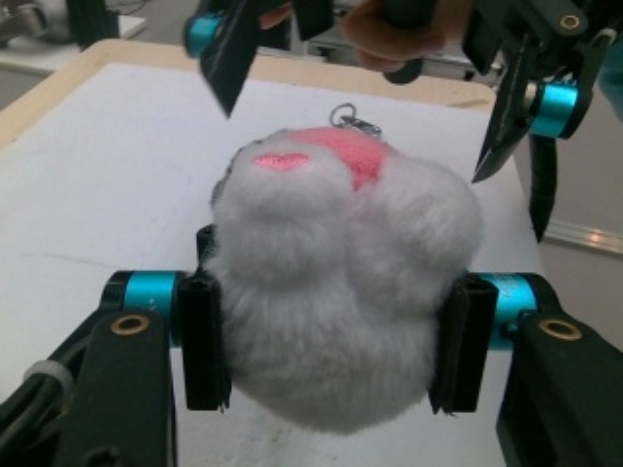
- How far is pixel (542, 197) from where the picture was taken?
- approximately 35.6cm
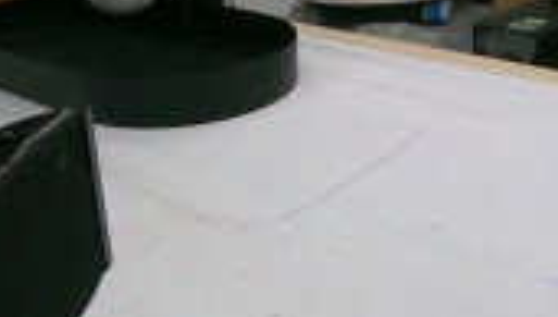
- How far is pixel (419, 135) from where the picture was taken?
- approximately 37.8cm
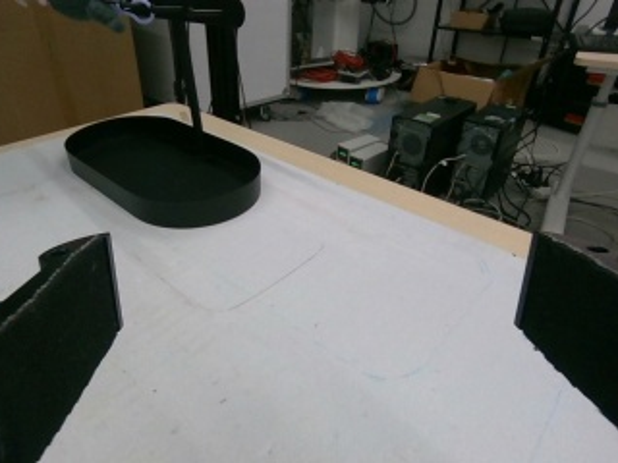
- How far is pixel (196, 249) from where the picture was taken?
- approximately 38.1cm
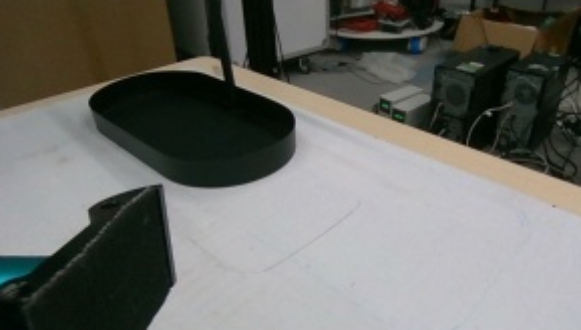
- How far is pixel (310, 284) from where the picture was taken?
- approximately 31.0cm
